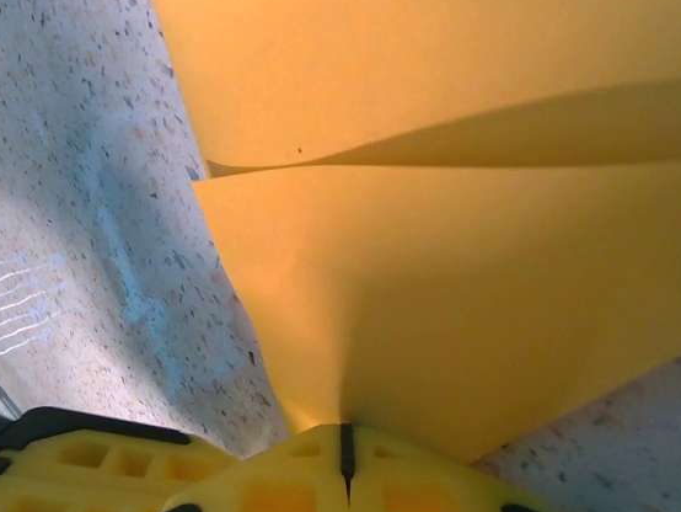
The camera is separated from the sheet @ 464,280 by 0.062 meters.
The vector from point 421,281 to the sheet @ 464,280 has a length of 0.007 meters.
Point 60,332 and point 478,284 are 0.227 meters apart.
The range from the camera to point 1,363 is 0.434 meters.
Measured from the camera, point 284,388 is 0.102 meters away.
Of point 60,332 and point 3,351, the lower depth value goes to point 60,332.
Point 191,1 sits 0.078 meters from the camera.
